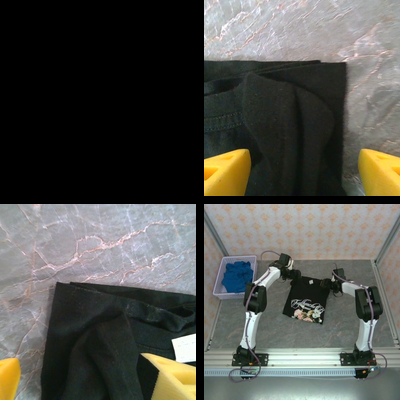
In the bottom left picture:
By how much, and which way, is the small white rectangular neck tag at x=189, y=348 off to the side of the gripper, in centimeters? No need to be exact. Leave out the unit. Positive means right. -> 11
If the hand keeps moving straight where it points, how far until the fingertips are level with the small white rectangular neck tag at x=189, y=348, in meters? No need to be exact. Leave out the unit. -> 0.05
